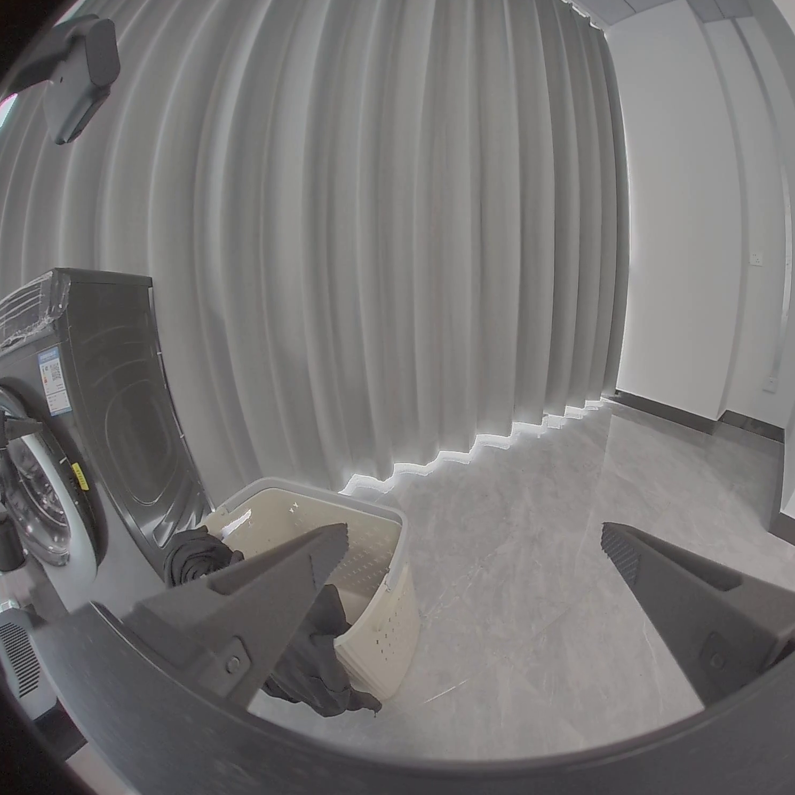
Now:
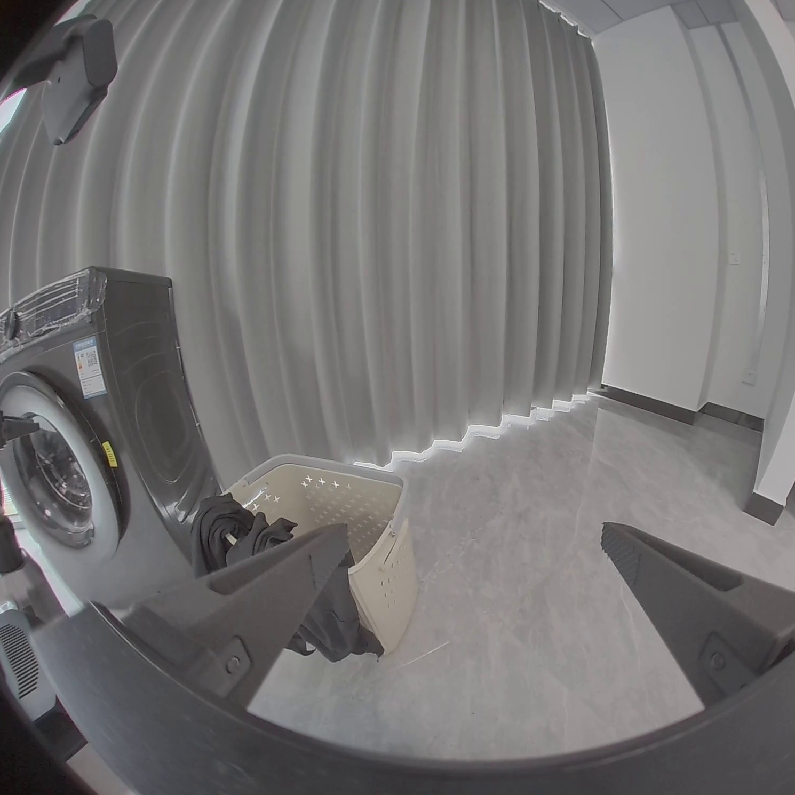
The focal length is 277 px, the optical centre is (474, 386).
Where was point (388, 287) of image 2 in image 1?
[390, 285]
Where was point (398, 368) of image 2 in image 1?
[401, 374]
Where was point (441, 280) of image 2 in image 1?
[449, 278]
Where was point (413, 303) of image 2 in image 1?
[417, 303]
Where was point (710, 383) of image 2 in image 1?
[730, 391]
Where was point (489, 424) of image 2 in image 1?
[498, 433]
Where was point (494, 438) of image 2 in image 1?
[504, 449]
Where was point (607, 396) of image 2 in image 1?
[621, 402]
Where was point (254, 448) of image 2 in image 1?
[244, 459]
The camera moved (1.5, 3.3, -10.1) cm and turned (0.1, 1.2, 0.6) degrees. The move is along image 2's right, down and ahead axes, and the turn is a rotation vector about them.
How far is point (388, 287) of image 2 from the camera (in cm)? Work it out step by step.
In image 1: (390, 285)
Lens distortion: small
Corrected for the turn = (390, 285) rotated by (-0.1, -1.2, -0.6) degrees = (383, 286)
Parallax in x = 383 - 388 = -5 px, too small to triangulate
Estimated depth ≈ 98.6 cm
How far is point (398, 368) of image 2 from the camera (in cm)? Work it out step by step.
In image 1: (401, 374)
Lens distortion: small
Corrected for the turn = (401, 374) rotated by (-0.1, -1.2, -0.6) degrees = (395, 375)
Parallax in y = 375 - 368 = 7 px, too small to triangulate
Estimated depth ≈ 109.1 cm
